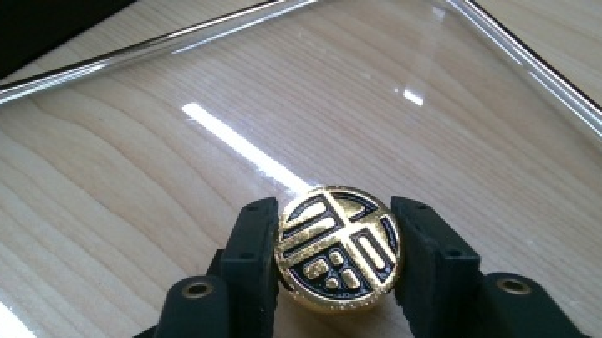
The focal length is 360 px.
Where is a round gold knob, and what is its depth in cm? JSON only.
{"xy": [338, 248], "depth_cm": 8.3}
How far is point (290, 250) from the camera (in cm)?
8.2
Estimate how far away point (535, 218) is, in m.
0.130
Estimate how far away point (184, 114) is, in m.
0.148
